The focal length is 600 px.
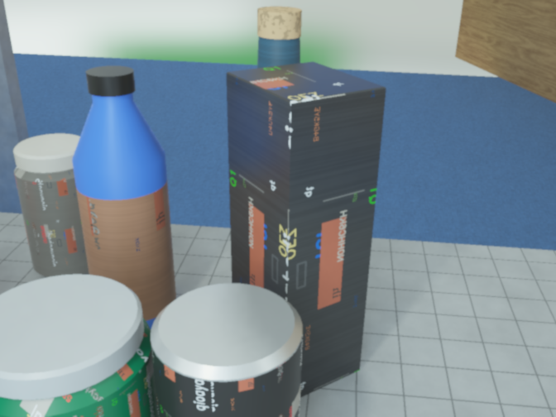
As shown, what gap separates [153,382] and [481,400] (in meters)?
0.22

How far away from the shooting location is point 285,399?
28.4cm

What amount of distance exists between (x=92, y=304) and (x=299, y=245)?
116 millimetres

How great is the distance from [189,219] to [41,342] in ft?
7.11

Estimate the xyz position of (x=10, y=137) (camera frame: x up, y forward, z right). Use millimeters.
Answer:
(263, 2255, -994)

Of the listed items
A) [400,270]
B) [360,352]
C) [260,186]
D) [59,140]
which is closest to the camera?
[260,186]

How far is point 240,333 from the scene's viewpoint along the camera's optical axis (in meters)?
0.28

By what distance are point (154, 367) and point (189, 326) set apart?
25 mm

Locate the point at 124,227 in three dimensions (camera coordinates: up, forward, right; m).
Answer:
(-0.013, 0.409, -0.104)

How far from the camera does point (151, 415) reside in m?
0.31

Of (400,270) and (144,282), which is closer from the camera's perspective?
(144,282)

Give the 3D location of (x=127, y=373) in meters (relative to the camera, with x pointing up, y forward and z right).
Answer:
(-0.078, 0.285, -0.071)

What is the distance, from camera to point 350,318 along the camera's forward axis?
0.39 metres

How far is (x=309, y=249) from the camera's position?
347 mm

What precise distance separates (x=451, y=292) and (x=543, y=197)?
240.3 centimetres

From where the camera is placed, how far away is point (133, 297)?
31.0cm

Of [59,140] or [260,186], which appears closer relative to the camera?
[260,186]

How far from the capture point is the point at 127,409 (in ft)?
0.94

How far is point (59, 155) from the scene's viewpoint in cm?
47.3

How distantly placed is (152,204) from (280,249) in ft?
0.37

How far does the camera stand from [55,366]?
263 millimetres

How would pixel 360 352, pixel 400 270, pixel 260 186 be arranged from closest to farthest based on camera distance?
pixel 260 186, pixel 360 352, pixel 400 270
